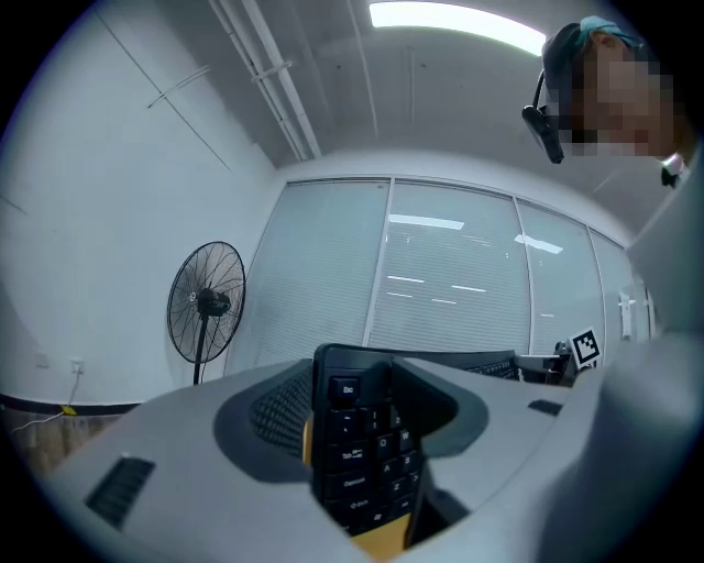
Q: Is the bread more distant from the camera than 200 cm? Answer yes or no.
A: I don't see the bread anywhere in the frame.
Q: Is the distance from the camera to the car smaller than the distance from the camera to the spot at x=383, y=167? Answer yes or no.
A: I don't see the car anywhere in the frame.
